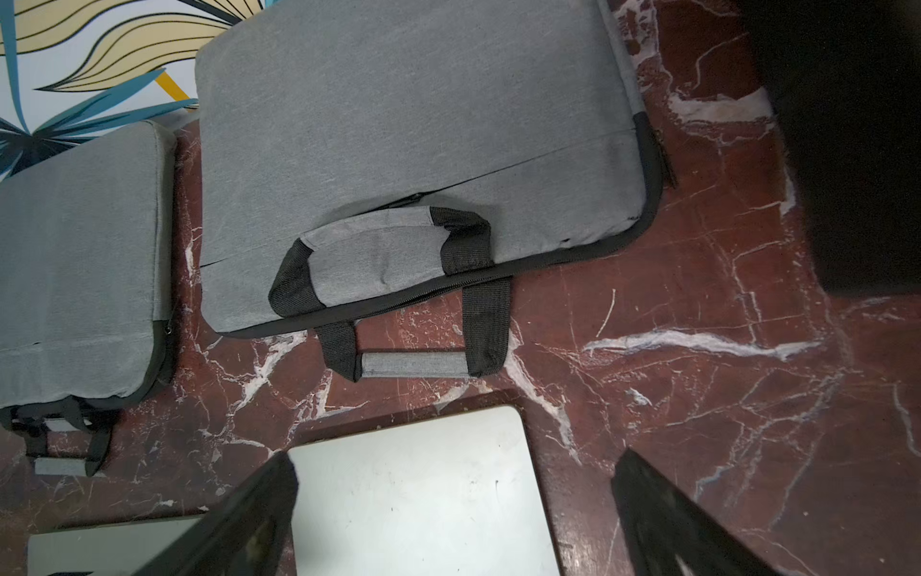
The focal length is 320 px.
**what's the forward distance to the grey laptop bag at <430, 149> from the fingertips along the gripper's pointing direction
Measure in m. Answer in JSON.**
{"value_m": 0.211}

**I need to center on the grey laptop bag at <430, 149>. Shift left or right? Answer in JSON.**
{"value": "left"}

